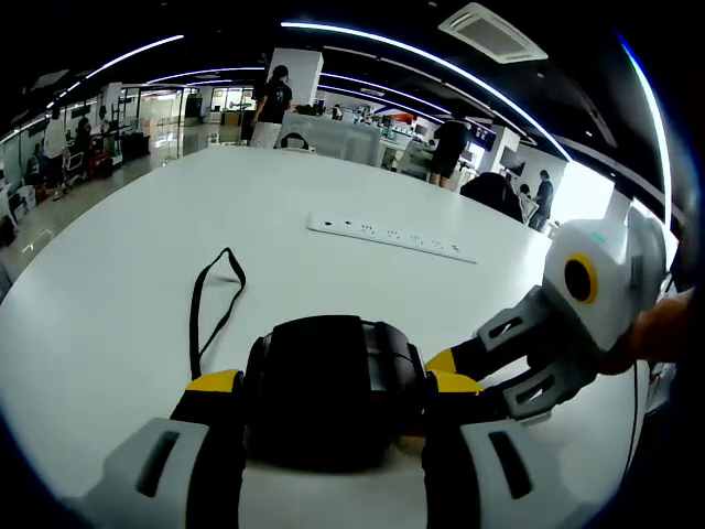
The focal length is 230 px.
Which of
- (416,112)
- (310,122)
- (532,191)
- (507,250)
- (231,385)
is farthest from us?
(416,112)

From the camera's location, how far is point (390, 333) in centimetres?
9.2

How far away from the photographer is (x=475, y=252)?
402 millimetres

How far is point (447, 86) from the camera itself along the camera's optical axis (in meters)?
3.749

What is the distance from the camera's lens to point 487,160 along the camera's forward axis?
3318 mm

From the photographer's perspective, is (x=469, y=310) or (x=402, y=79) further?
(x=402, y=79)

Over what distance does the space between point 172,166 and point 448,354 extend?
2.259 ft

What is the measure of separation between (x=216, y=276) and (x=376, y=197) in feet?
1.293

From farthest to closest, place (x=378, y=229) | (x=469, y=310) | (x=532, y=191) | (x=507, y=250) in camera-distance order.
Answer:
(x=532, y=191)
(x=507, y=250)
(x=378, y=229)
(x=469, y=310)

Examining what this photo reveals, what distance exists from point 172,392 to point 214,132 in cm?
575.7

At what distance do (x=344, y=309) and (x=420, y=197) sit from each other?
516mm

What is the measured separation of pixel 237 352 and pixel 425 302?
7.65 inches

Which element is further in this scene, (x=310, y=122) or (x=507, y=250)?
(x=310, y=122)

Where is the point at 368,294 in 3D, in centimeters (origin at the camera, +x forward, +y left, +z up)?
(23.3, -2.4, -2.8)

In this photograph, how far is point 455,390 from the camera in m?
0.078

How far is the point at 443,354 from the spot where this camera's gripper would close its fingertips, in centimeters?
6.9

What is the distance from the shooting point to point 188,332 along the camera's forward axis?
0.478ft

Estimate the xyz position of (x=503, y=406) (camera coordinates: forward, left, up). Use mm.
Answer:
(93, -92, -81)

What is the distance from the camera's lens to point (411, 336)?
199 millimetres

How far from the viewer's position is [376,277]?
26.1 centimetres

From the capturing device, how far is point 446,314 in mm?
235

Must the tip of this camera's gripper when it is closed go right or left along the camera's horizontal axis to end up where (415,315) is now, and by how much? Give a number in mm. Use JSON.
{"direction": "right", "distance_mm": 68}

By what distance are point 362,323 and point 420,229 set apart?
0.360m

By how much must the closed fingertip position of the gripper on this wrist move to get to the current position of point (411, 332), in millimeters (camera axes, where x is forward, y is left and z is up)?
(88, -58, -2)

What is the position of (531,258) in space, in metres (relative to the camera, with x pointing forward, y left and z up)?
(0.513, -0.541, 0.025)

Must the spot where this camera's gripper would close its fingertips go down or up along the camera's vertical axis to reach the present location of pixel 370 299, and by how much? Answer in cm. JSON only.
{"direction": "up", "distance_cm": 2.7}

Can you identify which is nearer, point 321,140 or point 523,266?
point 523,266
